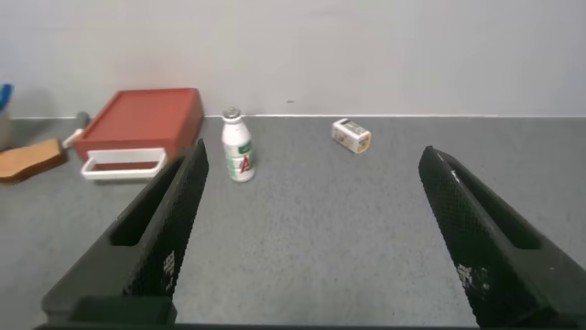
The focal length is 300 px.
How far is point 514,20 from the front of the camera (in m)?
0.608

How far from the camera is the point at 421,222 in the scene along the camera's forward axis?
1.636 feet

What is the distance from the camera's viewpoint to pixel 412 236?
478 millimetres

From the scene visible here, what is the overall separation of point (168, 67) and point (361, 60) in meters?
0.443

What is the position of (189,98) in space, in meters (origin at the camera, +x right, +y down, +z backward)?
(-0.231, -0.159, -0.679)

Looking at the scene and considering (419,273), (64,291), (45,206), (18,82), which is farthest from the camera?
(18,82)

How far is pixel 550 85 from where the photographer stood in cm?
69.5

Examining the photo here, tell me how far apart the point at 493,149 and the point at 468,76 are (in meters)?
0.181

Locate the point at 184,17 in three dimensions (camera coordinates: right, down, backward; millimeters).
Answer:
(-223, -315, -619)

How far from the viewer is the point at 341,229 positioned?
19.32 inches

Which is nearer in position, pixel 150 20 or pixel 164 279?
pixel 164 279

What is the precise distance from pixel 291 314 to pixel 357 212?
208mm

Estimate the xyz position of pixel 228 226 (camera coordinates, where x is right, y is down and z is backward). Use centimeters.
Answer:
(-10.5, 9.8, -50.0)

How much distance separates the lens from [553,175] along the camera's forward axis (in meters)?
0.578

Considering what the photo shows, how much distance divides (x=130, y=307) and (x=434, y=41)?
0.740 m

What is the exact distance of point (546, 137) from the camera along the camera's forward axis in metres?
0.673

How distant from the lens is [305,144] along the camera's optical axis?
66.9 cm

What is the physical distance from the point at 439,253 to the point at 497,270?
43.3 cm

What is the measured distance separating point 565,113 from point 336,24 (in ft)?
2.054

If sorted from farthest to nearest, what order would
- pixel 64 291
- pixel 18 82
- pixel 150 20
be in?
1. pixel 18 82
2. pixel 150 20
3. pixel 64 291

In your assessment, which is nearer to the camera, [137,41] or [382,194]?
[382,194]

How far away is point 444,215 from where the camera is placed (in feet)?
0.324

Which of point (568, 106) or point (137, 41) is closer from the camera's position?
point (137, 41)
